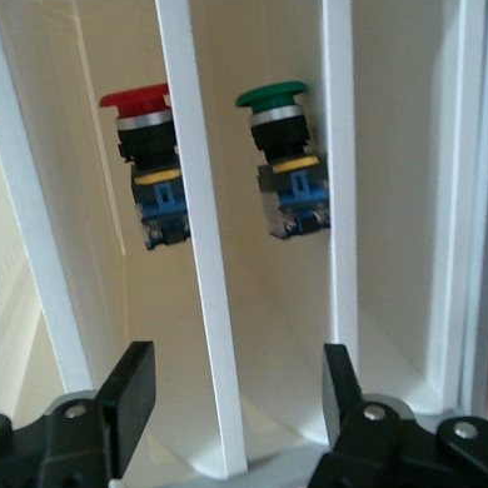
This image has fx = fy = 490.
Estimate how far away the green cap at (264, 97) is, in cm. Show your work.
Real size ≈ 3.7 cm
Endpoints: (235, 105), (306, 88)
Apparent size = √((306 − 235)² + (105 − 88)²) = 73 px
Depth = focal length × real size ÷ apparent size = 490 × 3.7 ÷ 73 = 24.8 cm
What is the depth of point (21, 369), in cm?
32.8
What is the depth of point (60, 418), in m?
0.111
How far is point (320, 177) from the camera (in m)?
0.241
